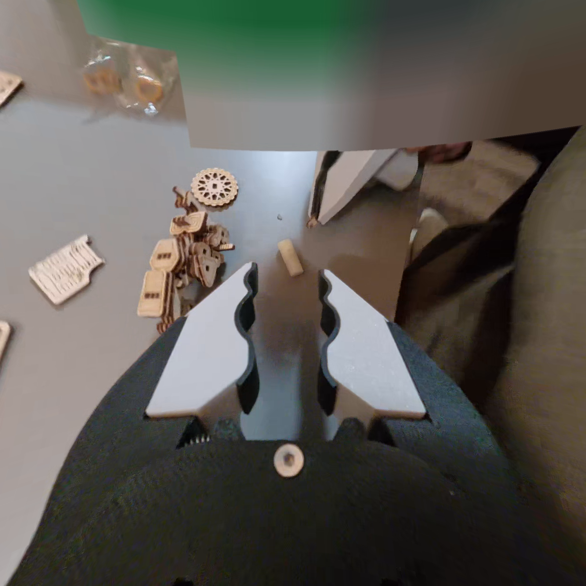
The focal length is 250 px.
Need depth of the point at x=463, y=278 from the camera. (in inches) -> 7.1
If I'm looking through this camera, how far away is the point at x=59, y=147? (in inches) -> 6.9
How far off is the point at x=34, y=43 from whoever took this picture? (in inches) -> 7.8
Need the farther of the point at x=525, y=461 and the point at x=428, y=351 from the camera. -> point at x=428, y=351
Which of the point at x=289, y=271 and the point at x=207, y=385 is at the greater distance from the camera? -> point at x=289, y=271
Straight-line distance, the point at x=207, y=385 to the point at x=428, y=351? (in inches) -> 6.1
